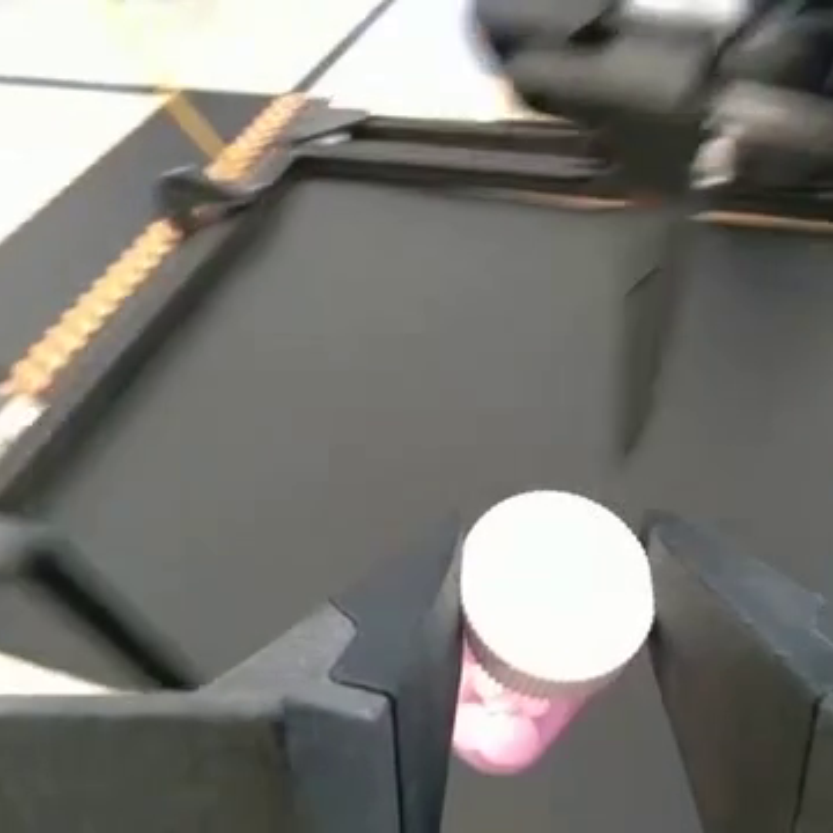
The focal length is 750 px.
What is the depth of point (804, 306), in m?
0.46
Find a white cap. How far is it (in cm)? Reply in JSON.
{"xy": [556, 570], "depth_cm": 9.4}
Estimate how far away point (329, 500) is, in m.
0.39
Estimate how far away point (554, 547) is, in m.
0.10
